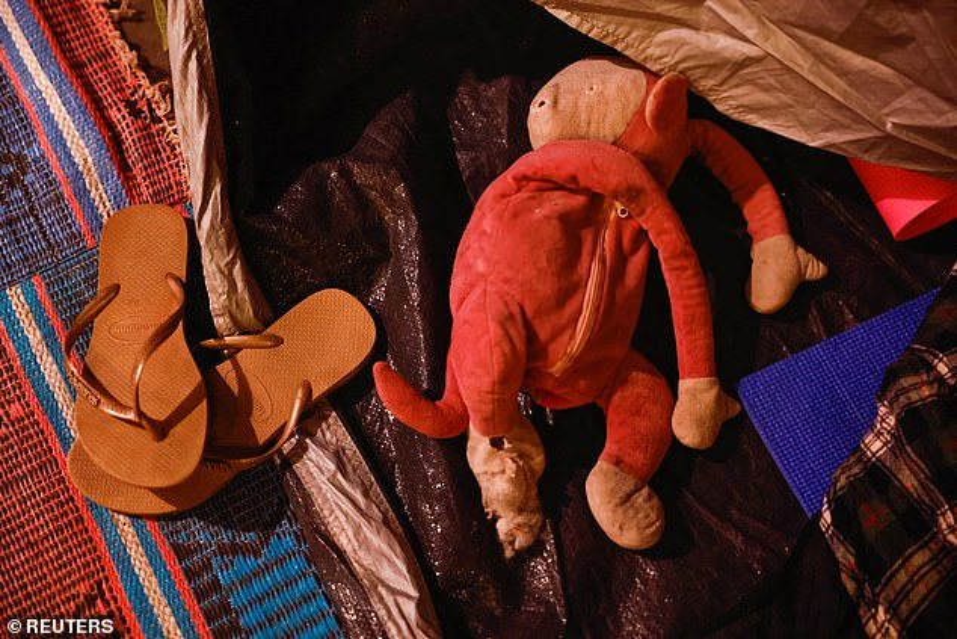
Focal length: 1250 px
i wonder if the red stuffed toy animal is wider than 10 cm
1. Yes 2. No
1
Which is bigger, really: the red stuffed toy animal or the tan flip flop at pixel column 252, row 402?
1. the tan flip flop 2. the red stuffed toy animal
2
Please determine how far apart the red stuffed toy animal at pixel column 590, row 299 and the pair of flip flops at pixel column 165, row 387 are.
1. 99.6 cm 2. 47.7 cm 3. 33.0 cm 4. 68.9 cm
3
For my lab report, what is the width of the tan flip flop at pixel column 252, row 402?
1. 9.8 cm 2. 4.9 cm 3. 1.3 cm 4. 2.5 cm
1
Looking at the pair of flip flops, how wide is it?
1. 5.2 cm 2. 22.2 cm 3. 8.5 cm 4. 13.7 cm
2
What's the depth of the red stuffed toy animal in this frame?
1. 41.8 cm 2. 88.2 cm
2
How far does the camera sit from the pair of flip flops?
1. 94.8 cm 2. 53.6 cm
1
